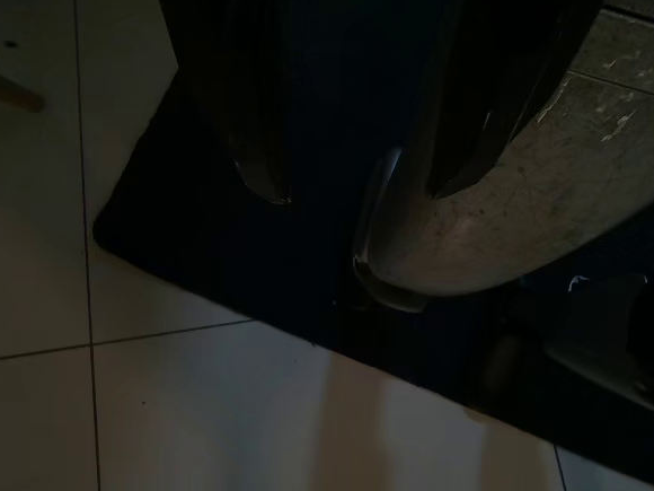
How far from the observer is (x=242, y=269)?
0.620 metres

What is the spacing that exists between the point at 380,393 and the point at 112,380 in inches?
13.82

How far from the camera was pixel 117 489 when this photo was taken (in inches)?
21.72

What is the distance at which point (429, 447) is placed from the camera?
560 mm

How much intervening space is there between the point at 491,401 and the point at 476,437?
2.13 inches

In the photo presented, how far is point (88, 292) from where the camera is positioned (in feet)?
1.971

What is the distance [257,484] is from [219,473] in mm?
50

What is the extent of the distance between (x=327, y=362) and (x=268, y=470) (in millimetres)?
151

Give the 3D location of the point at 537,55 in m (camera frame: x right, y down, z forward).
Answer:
(0.030, -0.027, 0.065)

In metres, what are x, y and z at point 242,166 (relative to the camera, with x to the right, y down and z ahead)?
(-0.017, -0.016, 0.090)

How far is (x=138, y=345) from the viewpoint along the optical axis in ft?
1.919

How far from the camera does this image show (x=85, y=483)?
55.4 cm

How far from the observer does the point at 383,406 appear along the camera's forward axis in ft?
1.870

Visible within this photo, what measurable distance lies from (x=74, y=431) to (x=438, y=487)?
0.469 m

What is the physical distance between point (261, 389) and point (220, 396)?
0.053 metres

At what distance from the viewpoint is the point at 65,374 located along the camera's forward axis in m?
0.580

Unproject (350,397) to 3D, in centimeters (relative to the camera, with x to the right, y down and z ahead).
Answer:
(3.0, 19.7, 57.6)

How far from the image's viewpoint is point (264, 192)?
0.103 metres
